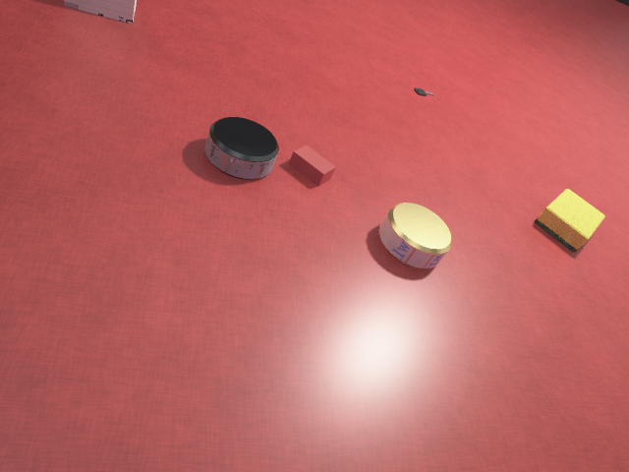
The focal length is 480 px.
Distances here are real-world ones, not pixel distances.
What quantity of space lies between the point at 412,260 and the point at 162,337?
0.963ft

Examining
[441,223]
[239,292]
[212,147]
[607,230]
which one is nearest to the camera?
[239,292]

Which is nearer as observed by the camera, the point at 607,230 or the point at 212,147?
the point at 212,147

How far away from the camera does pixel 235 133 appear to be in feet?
1.877

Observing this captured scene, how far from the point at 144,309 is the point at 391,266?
278 millimetres

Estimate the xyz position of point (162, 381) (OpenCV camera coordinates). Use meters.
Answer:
(-0.116, 0.110, 0.369)

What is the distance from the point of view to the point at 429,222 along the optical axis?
0.586 m

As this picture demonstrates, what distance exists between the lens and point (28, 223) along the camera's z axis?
1.392 feet

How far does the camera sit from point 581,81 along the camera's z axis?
1.509m

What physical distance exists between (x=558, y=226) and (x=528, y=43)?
1.128 m

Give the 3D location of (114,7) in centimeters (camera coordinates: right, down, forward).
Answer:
(-29.7, -33.9, 71.9)

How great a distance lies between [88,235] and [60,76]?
0.265 m

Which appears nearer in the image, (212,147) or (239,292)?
(239,292)

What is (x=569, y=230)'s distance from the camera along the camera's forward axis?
2.379 feet

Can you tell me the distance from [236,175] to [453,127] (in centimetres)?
50.6

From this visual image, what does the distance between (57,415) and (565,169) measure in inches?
37.43

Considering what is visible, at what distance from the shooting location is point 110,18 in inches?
28.70

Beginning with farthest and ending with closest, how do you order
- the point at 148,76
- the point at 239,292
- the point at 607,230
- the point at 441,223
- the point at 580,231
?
the point at 607,230 > the point at 580,231 > the point at 148,76 > the point at 441,223 > the point at 239,292

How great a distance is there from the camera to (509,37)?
1.572 meters

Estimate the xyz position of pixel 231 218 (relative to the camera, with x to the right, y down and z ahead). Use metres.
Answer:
(-0.089, -0.018, 0.520)

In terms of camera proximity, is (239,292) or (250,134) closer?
(239,292)

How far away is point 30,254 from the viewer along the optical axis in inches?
15.92

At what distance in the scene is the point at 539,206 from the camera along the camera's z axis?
2.630 feet
